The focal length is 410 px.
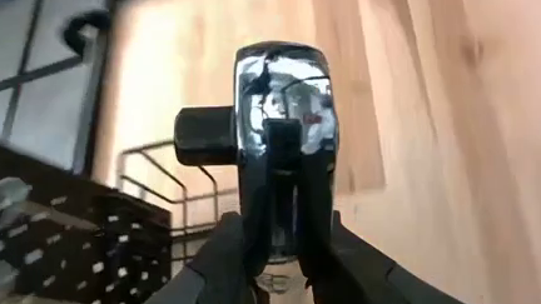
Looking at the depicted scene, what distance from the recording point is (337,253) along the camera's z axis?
80 mm

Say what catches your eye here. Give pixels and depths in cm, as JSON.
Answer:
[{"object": "chrome ratchet", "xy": [279, 84], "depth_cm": 8.1}]

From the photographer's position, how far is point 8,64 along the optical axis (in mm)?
2142

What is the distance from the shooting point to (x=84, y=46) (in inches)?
21.56

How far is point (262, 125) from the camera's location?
0.078m

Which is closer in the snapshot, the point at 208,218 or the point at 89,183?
the point at 89,183

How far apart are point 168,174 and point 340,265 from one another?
1.187 ft

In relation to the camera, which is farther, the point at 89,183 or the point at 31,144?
the point at 31,144

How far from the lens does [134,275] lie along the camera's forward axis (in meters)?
0.311

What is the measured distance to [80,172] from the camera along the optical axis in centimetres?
45.6

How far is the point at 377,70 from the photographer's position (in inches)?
15.12

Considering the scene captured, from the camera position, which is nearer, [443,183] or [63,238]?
[63,238]

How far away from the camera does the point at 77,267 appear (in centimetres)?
24.9

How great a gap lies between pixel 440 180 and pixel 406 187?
0.025m

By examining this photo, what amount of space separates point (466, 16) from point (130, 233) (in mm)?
345

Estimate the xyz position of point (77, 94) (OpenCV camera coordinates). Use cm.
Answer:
(-88.6, -26.4, 181.0)

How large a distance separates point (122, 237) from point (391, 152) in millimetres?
231

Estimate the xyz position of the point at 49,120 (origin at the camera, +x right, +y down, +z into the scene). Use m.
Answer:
(-1.023, -0.145, 1.817)
